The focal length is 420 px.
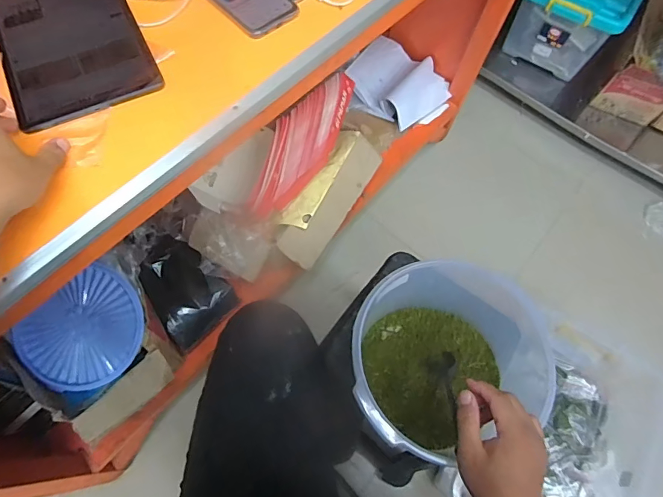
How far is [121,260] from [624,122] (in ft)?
5.719

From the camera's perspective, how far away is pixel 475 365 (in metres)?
0.667

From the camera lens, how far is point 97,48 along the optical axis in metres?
0.513

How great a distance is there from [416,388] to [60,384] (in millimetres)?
696

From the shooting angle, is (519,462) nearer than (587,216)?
Yes

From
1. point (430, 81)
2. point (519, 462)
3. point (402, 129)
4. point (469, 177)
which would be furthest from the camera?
point (469, 177)

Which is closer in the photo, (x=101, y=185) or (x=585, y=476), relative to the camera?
(x=101, y=185)

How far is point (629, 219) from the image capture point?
5.391ft

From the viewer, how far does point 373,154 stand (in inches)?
45.35

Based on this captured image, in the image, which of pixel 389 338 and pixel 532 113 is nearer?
pixel 389 338

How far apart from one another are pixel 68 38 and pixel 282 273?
69.6 cm

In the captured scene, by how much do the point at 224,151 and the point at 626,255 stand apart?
5.895 feet

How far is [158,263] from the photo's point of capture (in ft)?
3.297

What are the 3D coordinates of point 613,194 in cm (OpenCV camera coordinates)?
(109.6, -21.1, 165.7)

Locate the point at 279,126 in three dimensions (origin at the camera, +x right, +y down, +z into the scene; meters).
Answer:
(-0.120, -0.279, 0.950)

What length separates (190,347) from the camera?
102.1 cm

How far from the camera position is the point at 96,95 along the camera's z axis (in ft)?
1.614

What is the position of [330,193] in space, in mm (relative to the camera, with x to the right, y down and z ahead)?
(-3, -139, 1067)

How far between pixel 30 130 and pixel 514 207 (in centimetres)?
190.9

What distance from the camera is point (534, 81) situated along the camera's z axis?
1712mm

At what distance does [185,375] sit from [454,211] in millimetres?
1506

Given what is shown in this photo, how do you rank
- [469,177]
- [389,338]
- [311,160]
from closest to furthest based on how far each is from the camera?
[389,338] → [311,160] → [469,177]

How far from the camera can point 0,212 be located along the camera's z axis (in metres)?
0.357
